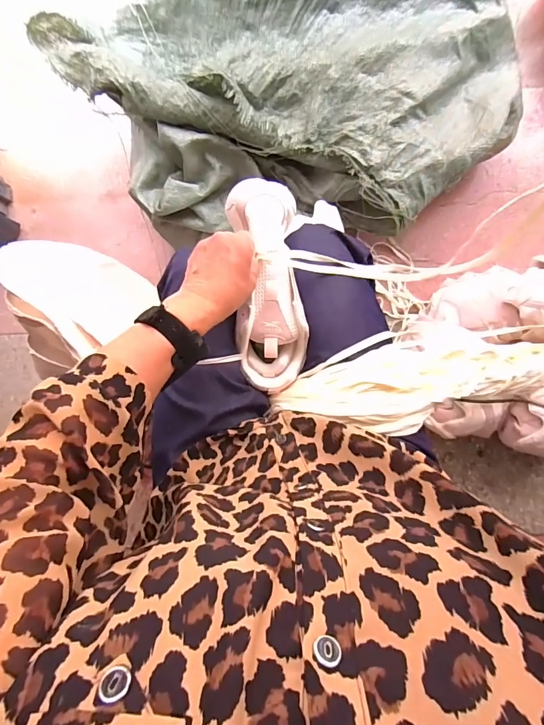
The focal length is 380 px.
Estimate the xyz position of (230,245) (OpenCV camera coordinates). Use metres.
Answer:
(-0.040, -0.113, 0.361)

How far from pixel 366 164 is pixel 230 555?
0.66 meters

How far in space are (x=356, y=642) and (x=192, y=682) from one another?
0.233 ft

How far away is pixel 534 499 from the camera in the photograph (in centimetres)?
89.6

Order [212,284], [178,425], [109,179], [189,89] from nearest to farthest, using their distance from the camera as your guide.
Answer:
[212,284] < [178,425] < [189,89] < [109,179]

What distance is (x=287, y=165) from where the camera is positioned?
2.378ft

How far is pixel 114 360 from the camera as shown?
293 mm

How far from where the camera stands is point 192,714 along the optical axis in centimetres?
14.2

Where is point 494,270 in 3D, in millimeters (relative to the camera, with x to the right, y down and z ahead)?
(469, -194, 794)

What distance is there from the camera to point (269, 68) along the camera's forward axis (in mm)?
642

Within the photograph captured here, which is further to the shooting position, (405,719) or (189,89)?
(189,89)

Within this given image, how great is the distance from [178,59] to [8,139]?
20.15 inches

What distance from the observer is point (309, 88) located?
0.64 m

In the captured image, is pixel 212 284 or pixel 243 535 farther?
pixel 212 284

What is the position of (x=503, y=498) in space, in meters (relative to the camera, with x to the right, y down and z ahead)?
(0.550, 0.323, 0.894)

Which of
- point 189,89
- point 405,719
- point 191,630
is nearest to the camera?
point 405,719

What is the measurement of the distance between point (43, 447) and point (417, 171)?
725 millimetres

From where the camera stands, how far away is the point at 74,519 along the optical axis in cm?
23.9

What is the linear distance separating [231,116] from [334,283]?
0.41 meters

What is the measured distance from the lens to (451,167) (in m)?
0.70

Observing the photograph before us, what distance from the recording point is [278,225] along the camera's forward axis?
17.64 inches

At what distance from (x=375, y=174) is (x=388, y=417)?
18.14 inches

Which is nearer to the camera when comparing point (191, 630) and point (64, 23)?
point (191, 630)
